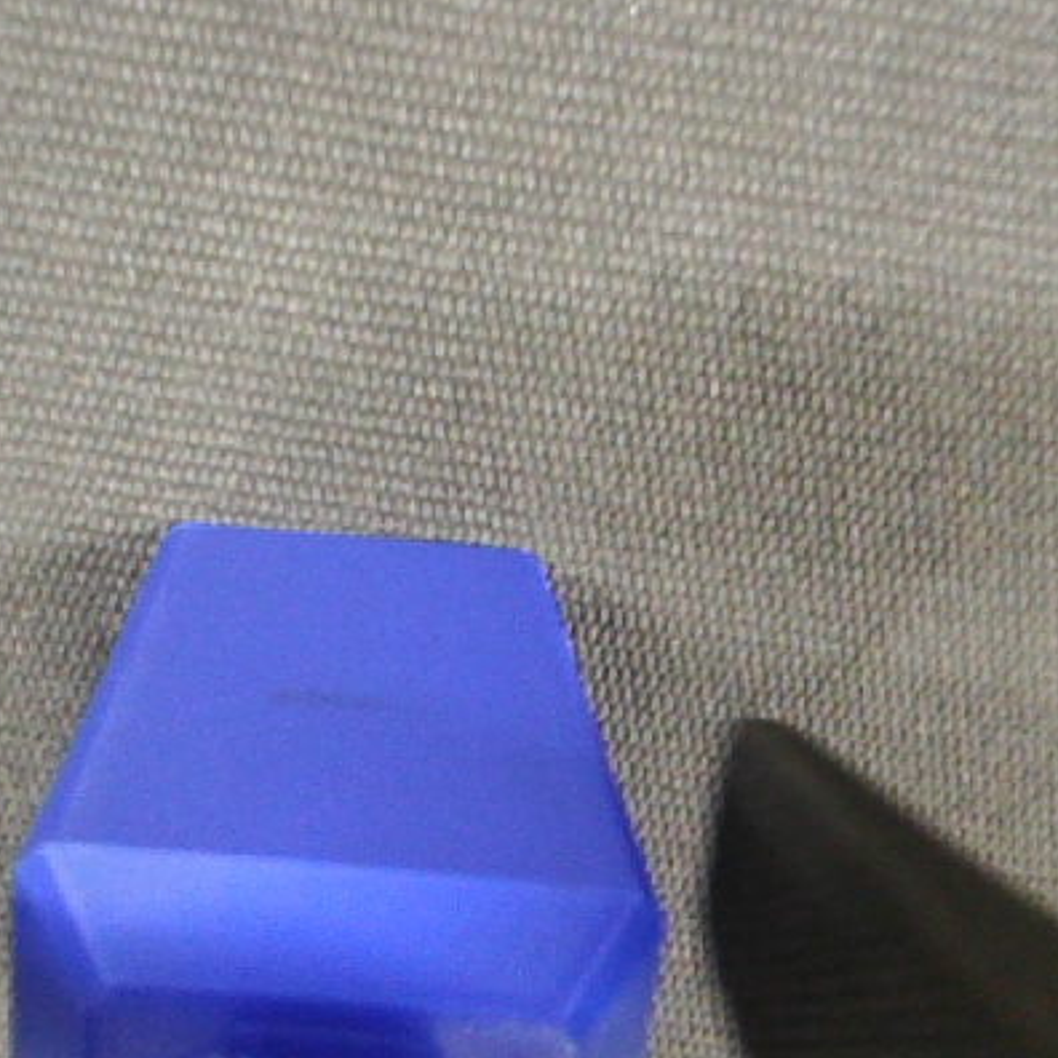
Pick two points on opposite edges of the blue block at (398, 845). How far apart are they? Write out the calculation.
Actual size ≈ 4.2 cm
Edges: (28, 845), (637, 845)
Apparent size = 637 - 28 = 609 px
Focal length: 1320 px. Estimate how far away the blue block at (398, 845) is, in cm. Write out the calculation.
Distance = focal length · actual size / apparent size = 1320 · 4.2 / 609 = 9.1 cm
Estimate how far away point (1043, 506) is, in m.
0.15
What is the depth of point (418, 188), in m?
0.15
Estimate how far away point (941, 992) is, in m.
0.08
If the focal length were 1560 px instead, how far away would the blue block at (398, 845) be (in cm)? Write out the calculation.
Distance = focal length · actual size / apparent size = 1560 · 4.2 / 609 = 10.8 cm
